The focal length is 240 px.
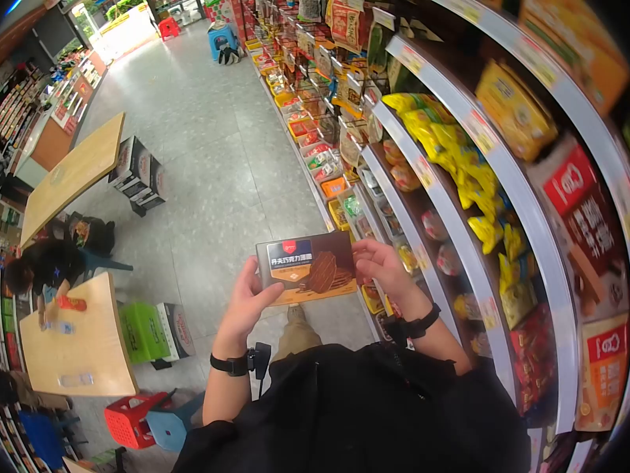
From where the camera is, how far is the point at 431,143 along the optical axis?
46.9 cm

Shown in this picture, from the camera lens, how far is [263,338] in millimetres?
1507

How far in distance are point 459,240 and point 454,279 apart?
11.51 inches

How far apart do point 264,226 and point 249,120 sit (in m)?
1.130

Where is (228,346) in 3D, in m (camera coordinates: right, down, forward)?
(-0.140, 0.180, 0.347)

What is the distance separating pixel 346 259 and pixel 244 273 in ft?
0.553

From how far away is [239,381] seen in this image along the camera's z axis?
35.4cm

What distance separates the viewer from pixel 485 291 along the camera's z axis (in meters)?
0.412

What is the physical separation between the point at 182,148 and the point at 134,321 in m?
1.670

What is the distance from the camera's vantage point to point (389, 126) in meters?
0.552

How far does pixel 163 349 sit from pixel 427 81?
1.726m

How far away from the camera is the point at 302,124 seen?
5.737 ft

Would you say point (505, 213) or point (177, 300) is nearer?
point (505, 213)

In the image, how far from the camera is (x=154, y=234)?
171.1 centimetres

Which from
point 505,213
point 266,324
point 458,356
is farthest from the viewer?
point 266,324

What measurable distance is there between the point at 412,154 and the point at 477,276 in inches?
12.37

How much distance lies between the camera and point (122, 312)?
41.55 inches

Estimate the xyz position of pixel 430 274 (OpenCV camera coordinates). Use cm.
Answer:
(33.2, 10.8, 63.4)

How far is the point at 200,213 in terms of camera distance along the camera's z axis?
5.842 feet

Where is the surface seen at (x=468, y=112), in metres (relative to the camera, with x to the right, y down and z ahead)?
(0.261, -0.207, 0.307)

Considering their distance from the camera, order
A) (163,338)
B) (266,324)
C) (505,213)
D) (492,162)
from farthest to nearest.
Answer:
(266,324) → (163,338) → (505,213) → (492,162)

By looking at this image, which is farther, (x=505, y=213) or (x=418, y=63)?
(x=505, y=213)
